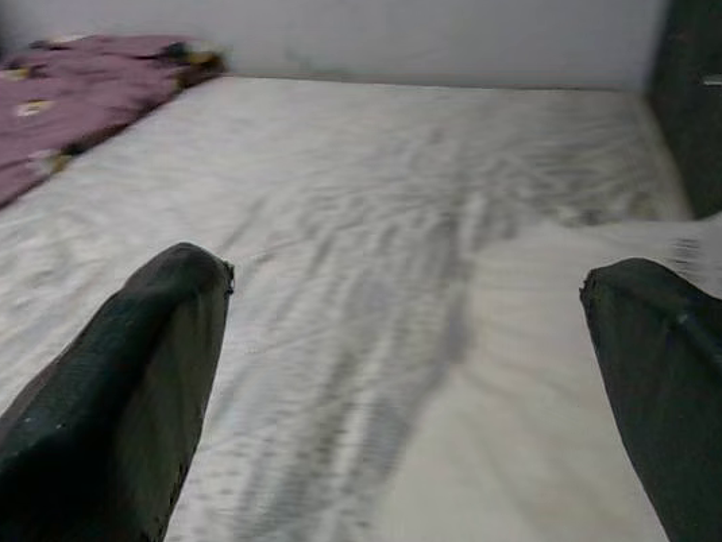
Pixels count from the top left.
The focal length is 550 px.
the surface at (72, 362) distance from the surface at (338, 235): 75.1cm
depth reading for the surface at (72, 362): 6.2cm
measured depth of the surface at (633, 398): 8.8cm
the surface at (338, 235) camera distance: 81.0cm
the surface at (688, 47) camera depth: 88.6cm
